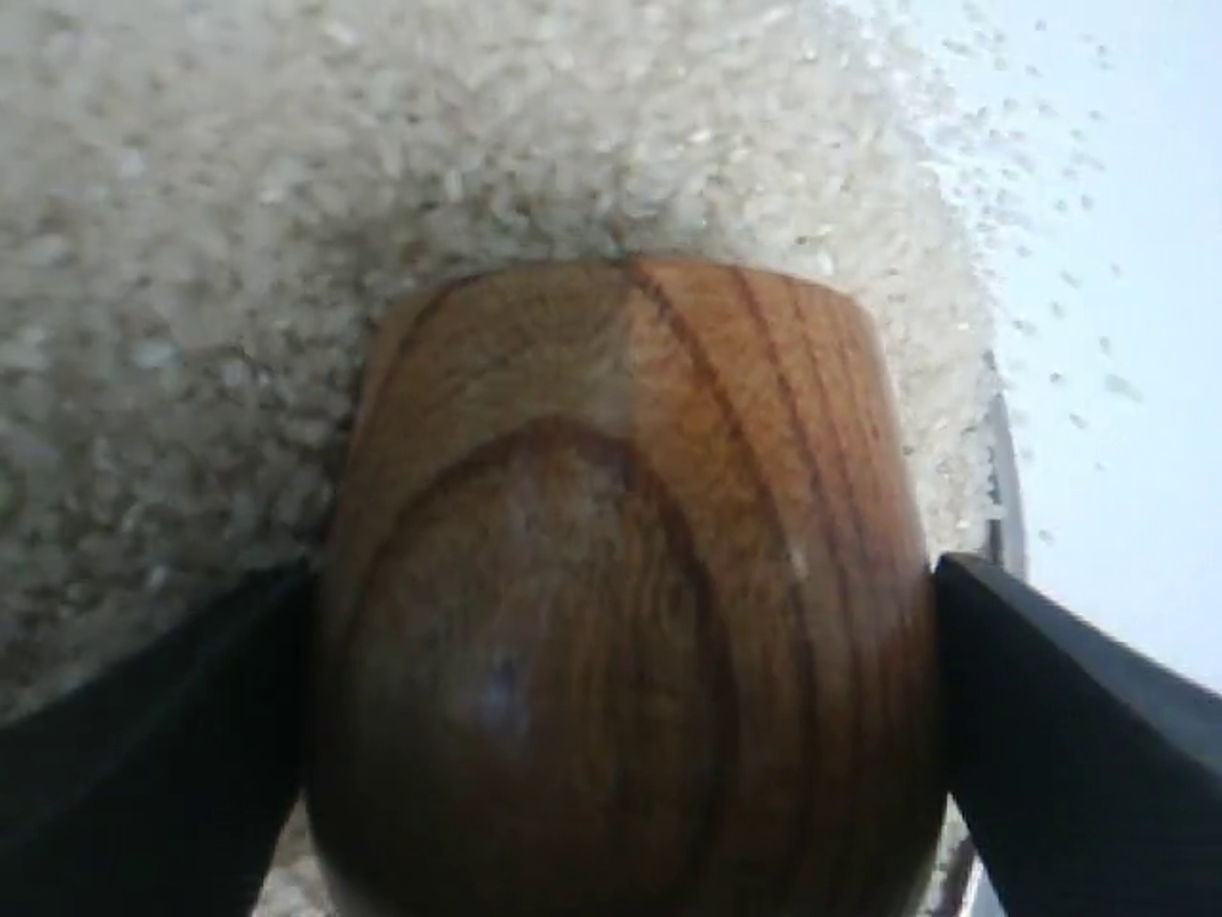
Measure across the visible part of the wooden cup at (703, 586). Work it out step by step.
Actual size ≈ 6.2 cm
Edge pixels: (321, 586), (928, 586)
Size in the image = 928 - 321 = 607 px
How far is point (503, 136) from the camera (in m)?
0.123
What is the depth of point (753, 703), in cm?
8.0
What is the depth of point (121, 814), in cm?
7.2
